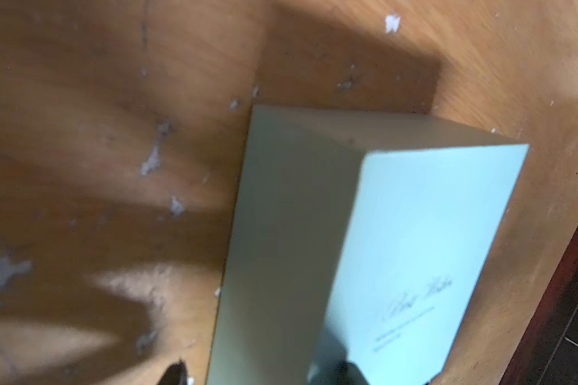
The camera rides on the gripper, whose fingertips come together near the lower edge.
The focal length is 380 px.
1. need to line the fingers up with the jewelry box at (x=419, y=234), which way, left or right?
Right
